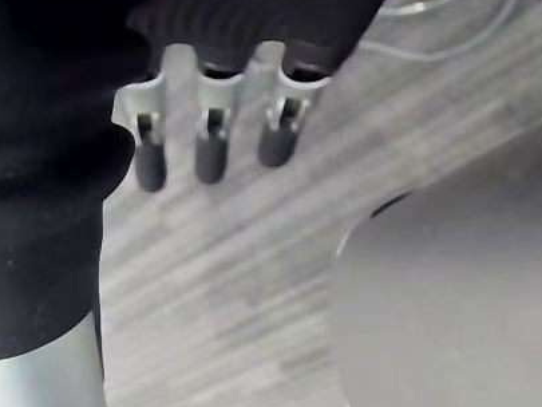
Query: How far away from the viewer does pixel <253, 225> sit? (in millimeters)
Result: 656 millimeters
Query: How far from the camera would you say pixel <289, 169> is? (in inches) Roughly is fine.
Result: 26 inches
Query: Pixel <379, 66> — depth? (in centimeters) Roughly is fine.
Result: 64 centimeters
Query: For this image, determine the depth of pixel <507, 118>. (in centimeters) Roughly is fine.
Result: 60 centimeters
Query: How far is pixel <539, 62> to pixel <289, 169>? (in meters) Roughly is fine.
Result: 0.34 meters
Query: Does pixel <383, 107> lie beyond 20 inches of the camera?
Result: yes
